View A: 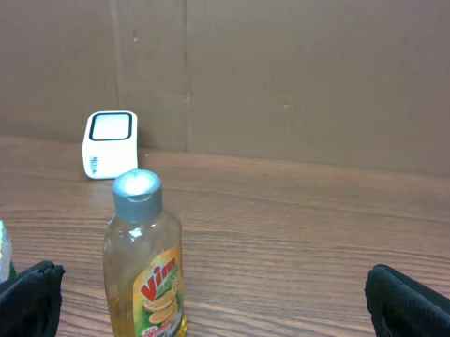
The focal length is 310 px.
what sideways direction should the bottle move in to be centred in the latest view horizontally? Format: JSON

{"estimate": "right"}

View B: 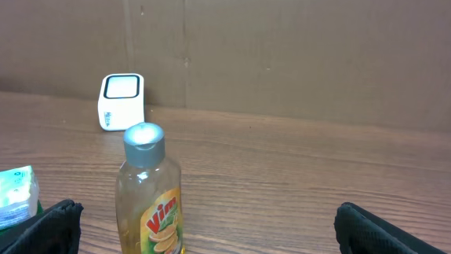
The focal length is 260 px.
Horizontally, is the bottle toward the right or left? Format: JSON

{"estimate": "left"}

